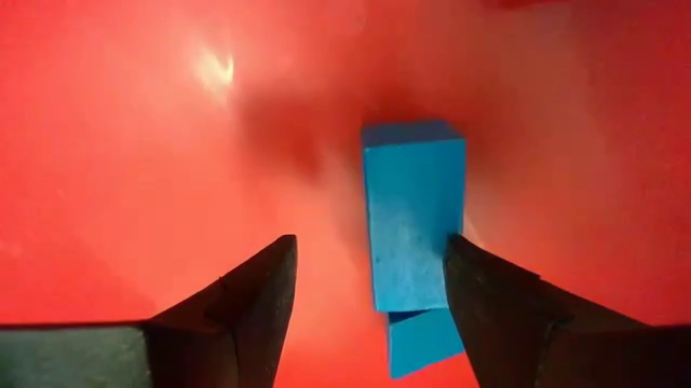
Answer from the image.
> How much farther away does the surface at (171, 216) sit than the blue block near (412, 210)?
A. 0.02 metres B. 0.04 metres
B.
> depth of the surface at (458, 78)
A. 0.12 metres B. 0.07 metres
A.
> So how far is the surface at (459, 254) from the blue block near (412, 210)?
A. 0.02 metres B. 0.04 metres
A.
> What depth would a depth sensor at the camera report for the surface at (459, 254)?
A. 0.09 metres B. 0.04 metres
A.
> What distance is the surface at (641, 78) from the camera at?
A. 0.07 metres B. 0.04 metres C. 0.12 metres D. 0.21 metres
C.
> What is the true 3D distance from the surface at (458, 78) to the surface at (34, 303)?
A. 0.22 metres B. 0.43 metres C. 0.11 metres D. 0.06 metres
A.
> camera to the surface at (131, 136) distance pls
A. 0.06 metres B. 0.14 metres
B.
